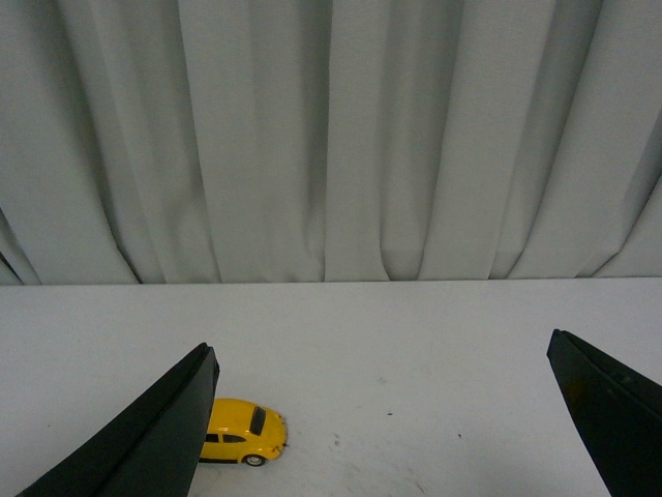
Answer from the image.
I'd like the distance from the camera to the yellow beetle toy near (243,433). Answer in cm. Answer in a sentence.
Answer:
The camera depth at the yellow beetle toy near (243,433) is 33.7 centimetres.
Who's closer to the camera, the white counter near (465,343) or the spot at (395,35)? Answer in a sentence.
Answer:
Of the white counter near (465,343) and the spot at (395,35), the camera is closer to the spot at (395,35).
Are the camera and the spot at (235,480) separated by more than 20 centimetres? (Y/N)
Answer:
Y
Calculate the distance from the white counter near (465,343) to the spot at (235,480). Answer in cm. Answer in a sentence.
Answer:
The white counter near (465,343) and the spot at (235,480) sit about 29.0 centimetres from each other.
